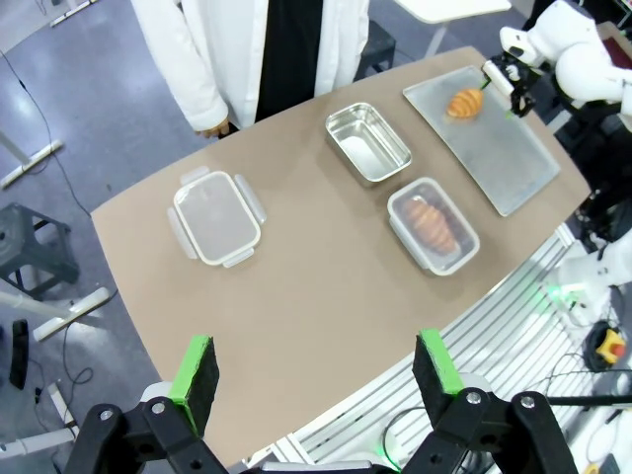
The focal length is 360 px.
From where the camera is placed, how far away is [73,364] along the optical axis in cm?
131.2

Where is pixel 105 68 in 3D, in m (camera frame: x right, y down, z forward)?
(-1.366, -1.127, 1.850)

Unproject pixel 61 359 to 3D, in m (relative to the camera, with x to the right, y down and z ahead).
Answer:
(-1.182, 0.546, 1.309)

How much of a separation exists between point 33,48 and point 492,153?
10.455 ft

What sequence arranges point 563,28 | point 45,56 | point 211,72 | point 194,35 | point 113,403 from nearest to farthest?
point 563,28 < point 194,35 < point 211,72 < point 113,403 < point 45,56

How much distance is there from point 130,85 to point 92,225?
908 mm

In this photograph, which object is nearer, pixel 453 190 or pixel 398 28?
pixel 453 190

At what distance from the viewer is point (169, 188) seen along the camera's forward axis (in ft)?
2.342

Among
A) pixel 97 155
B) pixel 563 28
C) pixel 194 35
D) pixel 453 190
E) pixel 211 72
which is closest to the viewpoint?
pixel 563 28

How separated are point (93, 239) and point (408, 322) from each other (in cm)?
152.9

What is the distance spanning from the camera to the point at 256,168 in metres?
0.745

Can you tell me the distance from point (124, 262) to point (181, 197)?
17.9cm

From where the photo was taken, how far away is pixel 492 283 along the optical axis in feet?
2.350

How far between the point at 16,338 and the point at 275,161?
162.6 centimetres

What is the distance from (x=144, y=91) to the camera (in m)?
1.807

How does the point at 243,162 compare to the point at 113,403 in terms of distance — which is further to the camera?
the point at 113,403

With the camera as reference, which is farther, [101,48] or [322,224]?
[101,48]

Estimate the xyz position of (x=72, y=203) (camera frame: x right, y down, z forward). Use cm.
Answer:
(-126.4, -20.0, 155.9)

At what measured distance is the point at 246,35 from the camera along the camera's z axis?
0.574m

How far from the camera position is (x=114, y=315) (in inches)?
55.45

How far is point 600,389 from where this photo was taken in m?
0.793

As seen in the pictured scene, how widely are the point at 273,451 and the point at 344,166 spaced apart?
648 mm

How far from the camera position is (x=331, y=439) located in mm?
710
